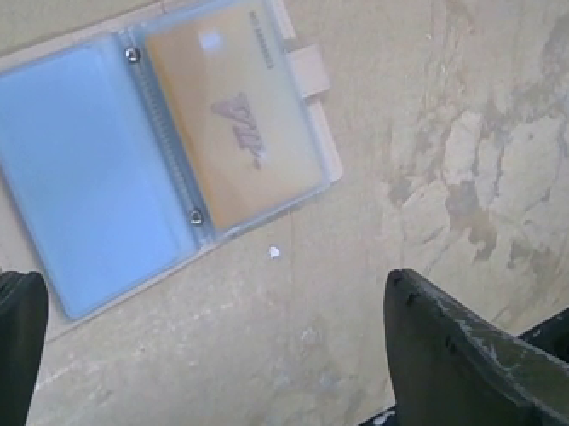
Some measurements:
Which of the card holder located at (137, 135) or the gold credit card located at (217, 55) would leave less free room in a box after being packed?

The card holder.

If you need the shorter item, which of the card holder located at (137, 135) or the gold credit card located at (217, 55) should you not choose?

The card holder.

